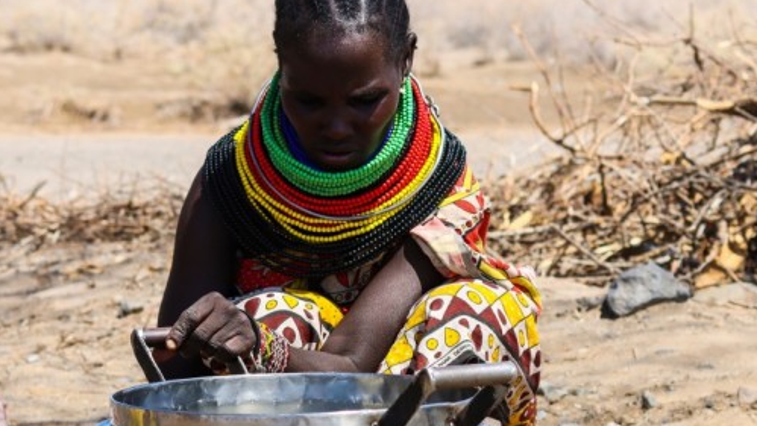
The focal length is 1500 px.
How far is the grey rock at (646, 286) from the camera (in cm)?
509.0
